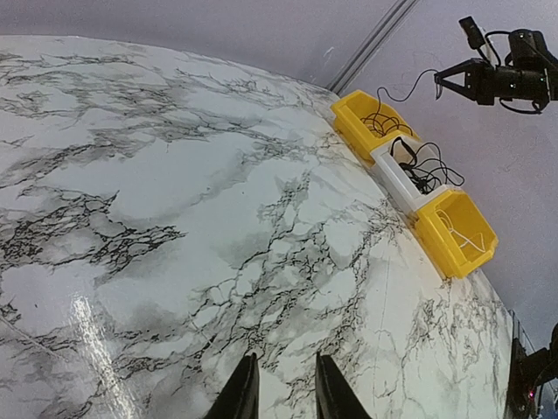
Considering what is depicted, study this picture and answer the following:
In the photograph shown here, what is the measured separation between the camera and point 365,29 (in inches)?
24.19

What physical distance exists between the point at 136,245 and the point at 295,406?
0.14 m

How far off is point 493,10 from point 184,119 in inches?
27.93

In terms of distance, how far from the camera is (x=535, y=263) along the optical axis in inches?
18.63

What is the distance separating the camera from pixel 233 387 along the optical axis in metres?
0.07

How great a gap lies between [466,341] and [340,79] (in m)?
0.67

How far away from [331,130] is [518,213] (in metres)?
0.45

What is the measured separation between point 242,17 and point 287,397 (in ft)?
1.75

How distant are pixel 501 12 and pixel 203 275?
0.78 meters

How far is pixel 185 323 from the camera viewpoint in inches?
6.25

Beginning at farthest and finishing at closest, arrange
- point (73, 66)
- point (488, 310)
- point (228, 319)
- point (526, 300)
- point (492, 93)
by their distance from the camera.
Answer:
point (526, 300) → point (488, 310) → point (492, 93) → point (73, 66) → point (228, 319)

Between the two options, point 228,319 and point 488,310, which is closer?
point 228,319

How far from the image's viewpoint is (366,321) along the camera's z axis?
24.0cm

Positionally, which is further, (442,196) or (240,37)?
(240,37)

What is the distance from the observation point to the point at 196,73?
0.37 m

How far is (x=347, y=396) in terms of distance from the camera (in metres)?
0.06

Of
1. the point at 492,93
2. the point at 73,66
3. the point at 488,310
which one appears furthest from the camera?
the point at 488,310

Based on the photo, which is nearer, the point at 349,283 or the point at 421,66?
the point at 349,283

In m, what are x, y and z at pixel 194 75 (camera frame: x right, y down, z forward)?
(-0.115, -0.181, 0.362)

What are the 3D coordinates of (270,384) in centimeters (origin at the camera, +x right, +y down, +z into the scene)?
(-0.5, 10.7, 15.9)

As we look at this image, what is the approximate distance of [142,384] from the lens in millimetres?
122

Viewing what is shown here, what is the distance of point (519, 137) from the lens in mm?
473

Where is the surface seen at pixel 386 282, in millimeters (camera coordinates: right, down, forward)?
(114, 77, 294)
